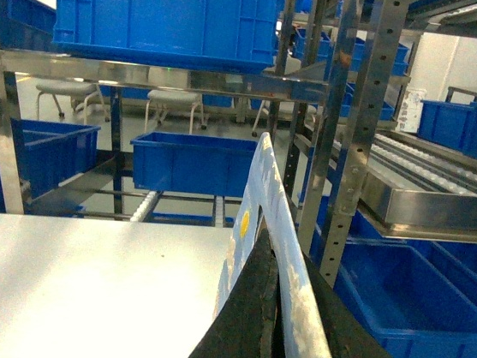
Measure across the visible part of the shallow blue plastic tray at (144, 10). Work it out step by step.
Real size ≈ 39.7 cm
Endpoints: (57, 0), (275, 27)
Size in pixels = √((275 - 57)² + (27 - 0)²) = 220 px
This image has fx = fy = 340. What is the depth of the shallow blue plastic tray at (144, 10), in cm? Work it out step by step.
Distance from the camera = focal length × real size / size in pixels = 340 × 39.7 / 220 = 61.4 cm
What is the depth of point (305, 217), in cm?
78.3
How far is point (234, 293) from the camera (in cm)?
7.1
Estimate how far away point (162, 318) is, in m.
0.536
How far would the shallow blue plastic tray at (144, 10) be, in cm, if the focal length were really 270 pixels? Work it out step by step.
Distance from the camera = focal length × real size / size in pixels = 270 × 39.7 / 220 = 48.7 cm
